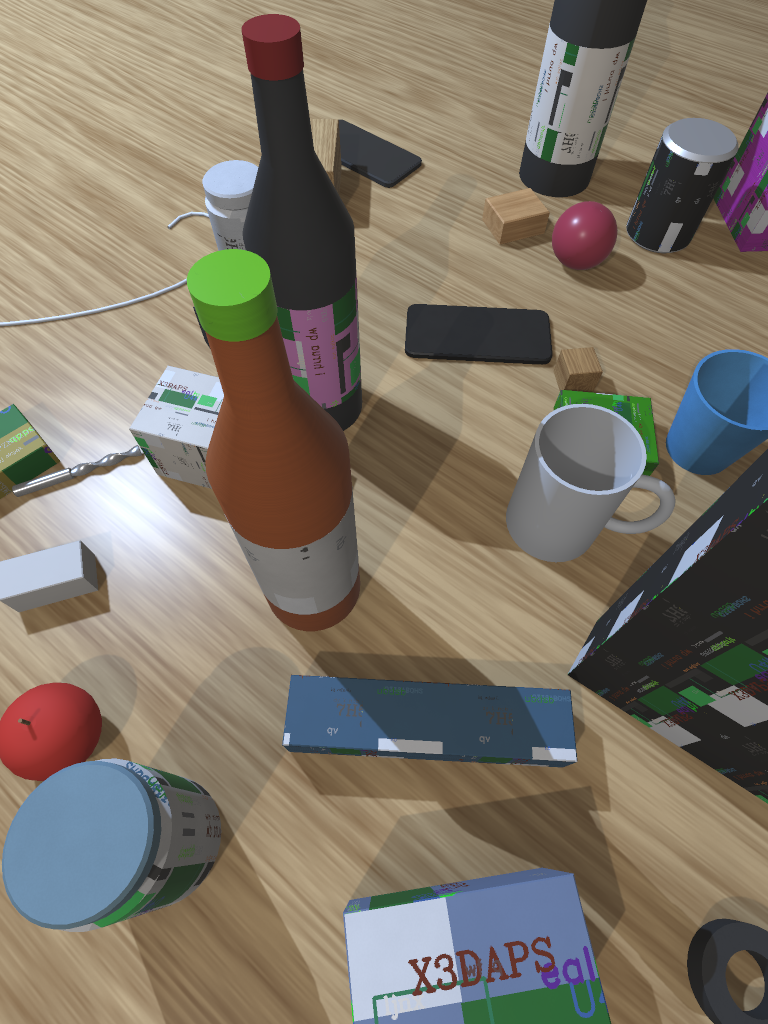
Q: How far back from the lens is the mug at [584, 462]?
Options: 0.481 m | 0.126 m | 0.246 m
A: 0.481 m
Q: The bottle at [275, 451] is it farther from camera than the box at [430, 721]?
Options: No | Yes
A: No
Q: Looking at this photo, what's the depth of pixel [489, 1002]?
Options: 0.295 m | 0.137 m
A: 0.295 m
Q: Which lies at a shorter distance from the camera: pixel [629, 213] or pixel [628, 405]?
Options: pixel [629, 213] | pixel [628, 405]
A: pixel [628, 405]
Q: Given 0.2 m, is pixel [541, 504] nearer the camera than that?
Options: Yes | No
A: No
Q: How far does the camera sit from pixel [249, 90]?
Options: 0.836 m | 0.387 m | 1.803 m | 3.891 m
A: 0.836 m
